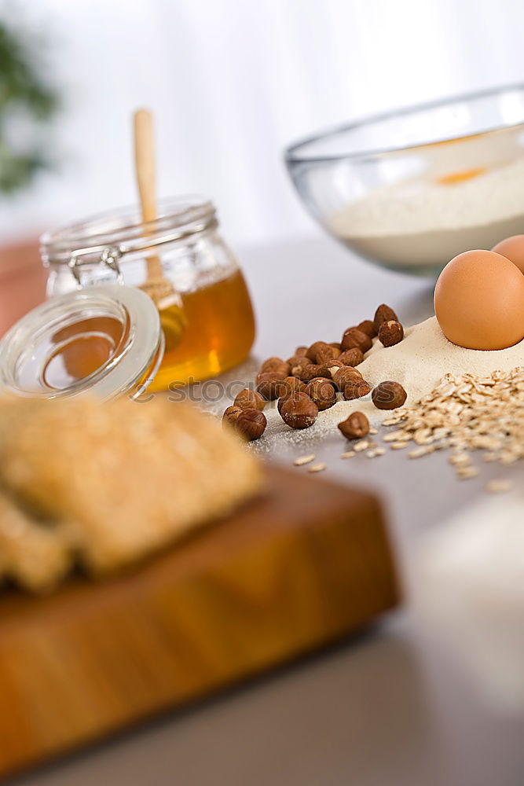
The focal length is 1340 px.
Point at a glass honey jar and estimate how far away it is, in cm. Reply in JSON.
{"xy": [167, 278], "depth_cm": 68.6}
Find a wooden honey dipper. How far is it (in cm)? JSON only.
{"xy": [148, 208], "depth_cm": 70.6}
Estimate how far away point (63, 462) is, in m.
0.447
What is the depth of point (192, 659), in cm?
43.4
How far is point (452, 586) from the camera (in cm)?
46.2
